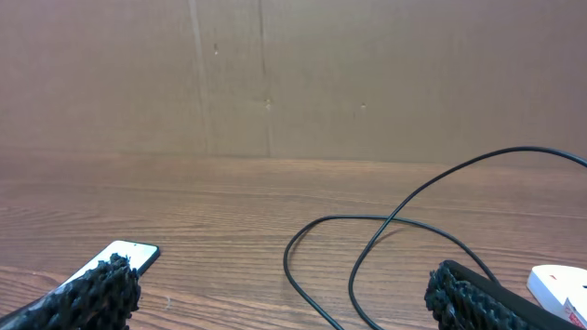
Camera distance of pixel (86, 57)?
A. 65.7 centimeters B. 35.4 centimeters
A. 65.7 centimeters
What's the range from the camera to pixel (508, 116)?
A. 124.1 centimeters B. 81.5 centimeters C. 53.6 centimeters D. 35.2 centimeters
C. 53.6 centimeters
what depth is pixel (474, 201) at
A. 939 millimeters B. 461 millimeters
B. 461 millimeters
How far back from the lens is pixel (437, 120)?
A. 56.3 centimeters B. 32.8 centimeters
A. 56.3 centimeters
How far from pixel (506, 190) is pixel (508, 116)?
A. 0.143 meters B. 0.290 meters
A. 0.143 meters
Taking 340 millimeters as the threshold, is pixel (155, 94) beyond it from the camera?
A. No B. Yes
B. Yes
